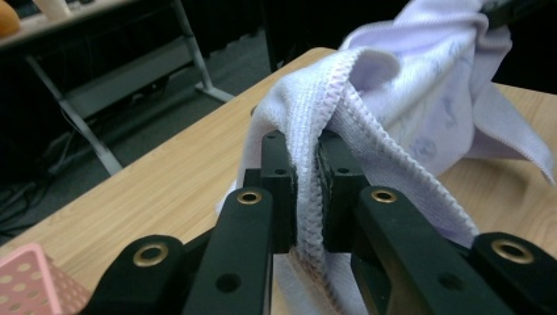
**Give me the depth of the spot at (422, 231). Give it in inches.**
around 2.4 inches

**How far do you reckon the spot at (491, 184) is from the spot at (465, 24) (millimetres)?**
around 211 millimetres

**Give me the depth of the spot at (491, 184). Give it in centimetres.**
around 32.3 centimetres

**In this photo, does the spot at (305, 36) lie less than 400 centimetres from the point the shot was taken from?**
yes

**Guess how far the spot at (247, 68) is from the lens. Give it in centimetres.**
around 212.3 centimetres

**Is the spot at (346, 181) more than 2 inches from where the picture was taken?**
yes

